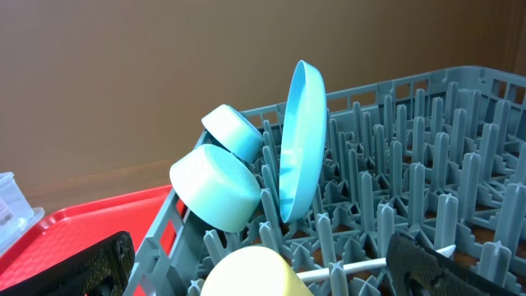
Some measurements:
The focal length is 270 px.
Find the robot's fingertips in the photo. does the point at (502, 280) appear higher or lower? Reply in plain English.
The point at (502, 280) is lower in the photo.
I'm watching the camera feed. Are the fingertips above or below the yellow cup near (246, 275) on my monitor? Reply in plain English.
The fingertips appear above the yellow cup near (246, 275) in the image.
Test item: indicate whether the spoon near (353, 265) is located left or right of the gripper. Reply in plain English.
Right, judging by the image.
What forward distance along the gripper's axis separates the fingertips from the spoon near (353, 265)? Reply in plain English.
4.1 inches.
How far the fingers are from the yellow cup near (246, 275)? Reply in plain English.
3.1 inches away.
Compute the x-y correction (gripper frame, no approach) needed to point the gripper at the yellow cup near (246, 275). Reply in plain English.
Go 0.3 inches left and 2.6 inches down.
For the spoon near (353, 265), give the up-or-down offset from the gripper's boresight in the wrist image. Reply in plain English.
About 5.0 inches down.
